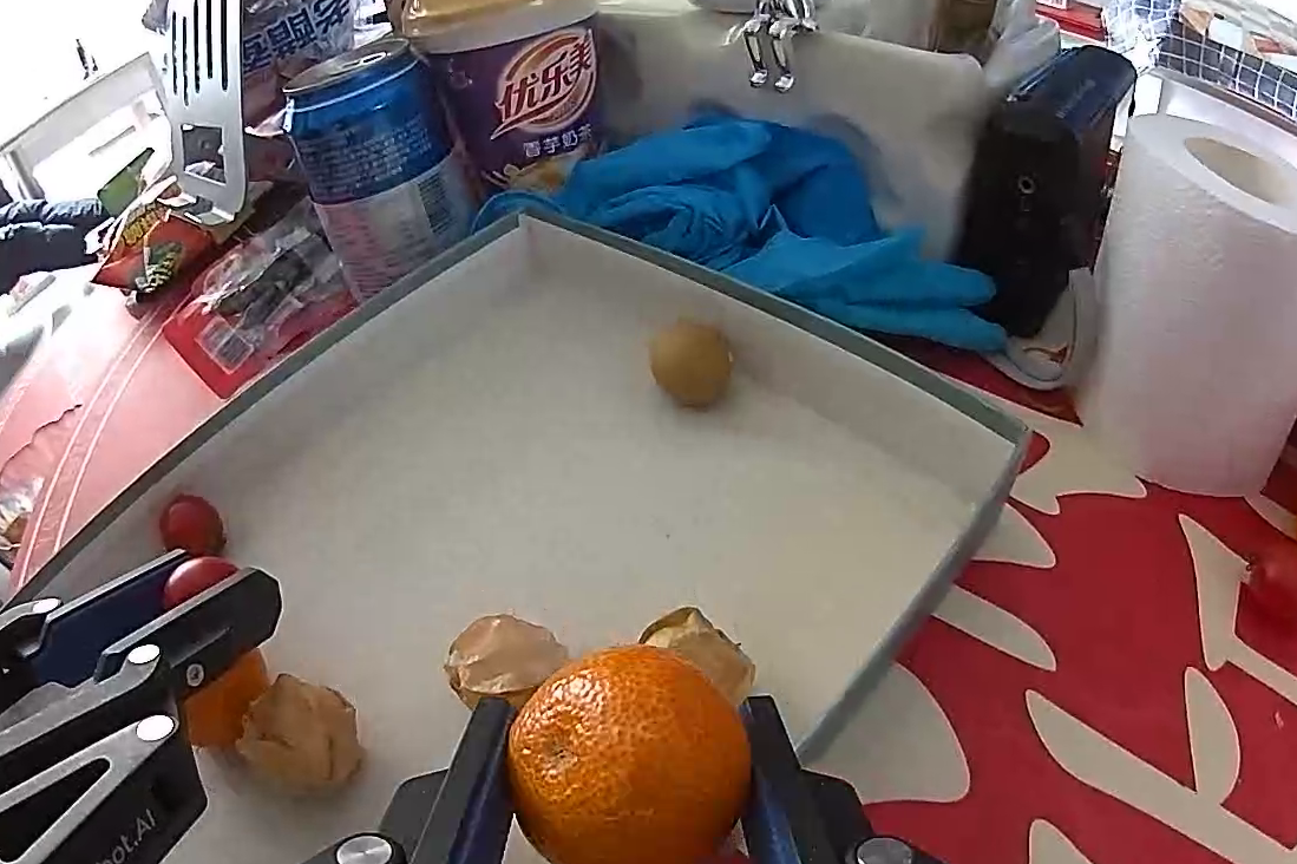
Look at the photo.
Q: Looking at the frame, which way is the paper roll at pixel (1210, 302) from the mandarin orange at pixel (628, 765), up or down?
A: up
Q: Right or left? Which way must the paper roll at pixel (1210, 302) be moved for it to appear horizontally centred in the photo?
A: left
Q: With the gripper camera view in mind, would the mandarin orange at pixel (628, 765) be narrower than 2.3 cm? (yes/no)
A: no
